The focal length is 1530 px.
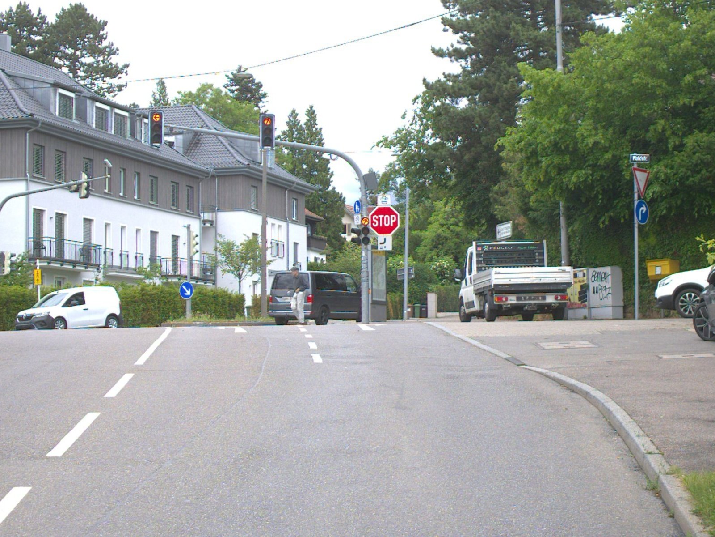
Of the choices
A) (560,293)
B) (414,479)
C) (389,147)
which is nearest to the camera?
(414,479)

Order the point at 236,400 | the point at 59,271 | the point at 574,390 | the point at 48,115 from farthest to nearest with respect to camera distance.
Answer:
1. the point at 48,115
2. the point at 59,271
3. the point at 574,390
4. the point at 236,400

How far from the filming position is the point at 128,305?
59113 millimetres

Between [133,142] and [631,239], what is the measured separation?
4284 cm

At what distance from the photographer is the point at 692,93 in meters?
37.9

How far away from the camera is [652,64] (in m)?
37.6

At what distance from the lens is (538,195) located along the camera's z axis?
46.0 meters

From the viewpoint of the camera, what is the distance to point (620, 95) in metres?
38.5

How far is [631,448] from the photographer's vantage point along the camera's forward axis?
40.4ft

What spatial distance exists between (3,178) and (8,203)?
118 centimetres

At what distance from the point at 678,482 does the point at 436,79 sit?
4558cm

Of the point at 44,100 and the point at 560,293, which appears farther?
the point at 44,100

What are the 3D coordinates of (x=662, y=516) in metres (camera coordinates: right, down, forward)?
(1.81, 1.46, 9.14)

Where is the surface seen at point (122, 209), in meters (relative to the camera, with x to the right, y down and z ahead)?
(-12.11, -3.00, 78.60)

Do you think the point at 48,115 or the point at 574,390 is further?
the point at 48,115

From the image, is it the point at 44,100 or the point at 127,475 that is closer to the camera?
the point at 127,475

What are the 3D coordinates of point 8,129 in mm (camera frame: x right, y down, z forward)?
(-16335, -6460, 71369)

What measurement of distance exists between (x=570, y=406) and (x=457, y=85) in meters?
39.2

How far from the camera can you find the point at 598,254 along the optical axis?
141 ft

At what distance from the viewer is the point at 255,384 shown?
17.5 metres

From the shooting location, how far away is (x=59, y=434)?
12.9 meters

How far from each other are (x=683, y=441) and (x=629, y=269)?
2991 centimetres

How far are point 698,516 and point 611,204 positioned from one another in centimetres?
3234
